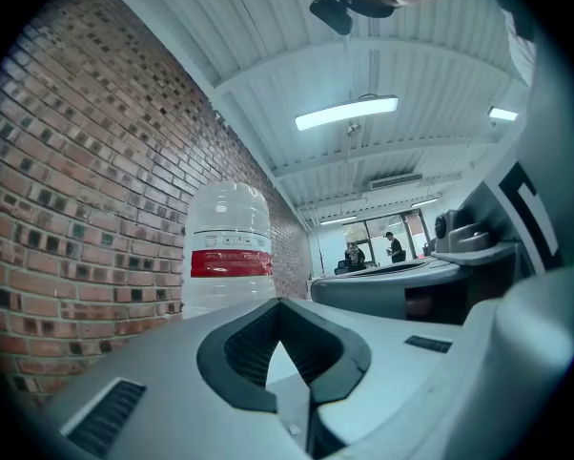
The surface at (165,246) or the surface at (287,203): which one is farther away from the camera?
Answer: the surface at (287,203)
Which sits in front relative to the camera, the surface at (315,259) or the surface at (402,128)?
Answer: the surface at (402,128)
How far is the surface at (402,128) to the surface at (302,203)?
Answer: 292 cm
What distance separates the surface at (300,182) from the camera?
Answer: 311 cm
Does the surface at (302,203) or the surface at (260,127) sit farther from the camera?
Answer: the surface at (302,203)
I'd like to know the distance between the surface at (300,182) and the surface at (165,246).
Answer: 296 cm
What distance separates the surface at (315,259) from the surface at (260,127)?
Answer: 389 cm
